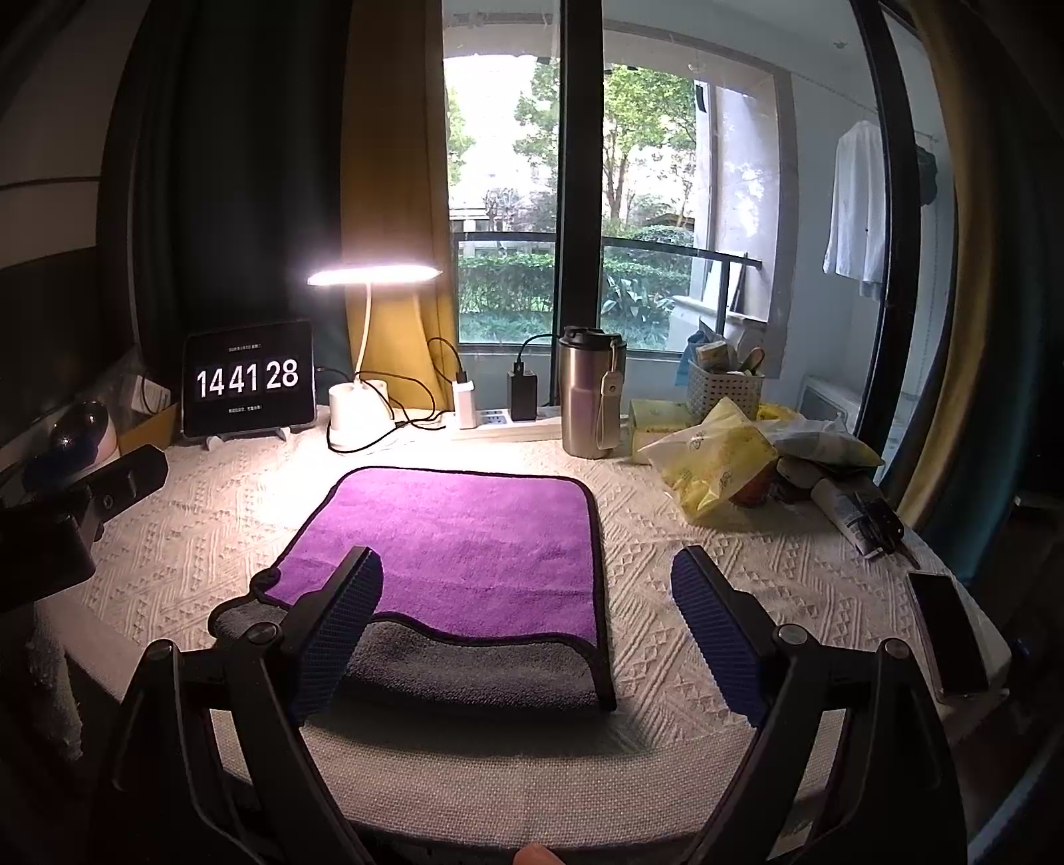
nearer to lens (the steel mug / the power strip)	The steel mug.
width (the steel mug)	82 mm.
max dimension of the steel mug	171 mm.
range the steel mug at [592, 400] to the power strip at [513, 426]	131 mm.
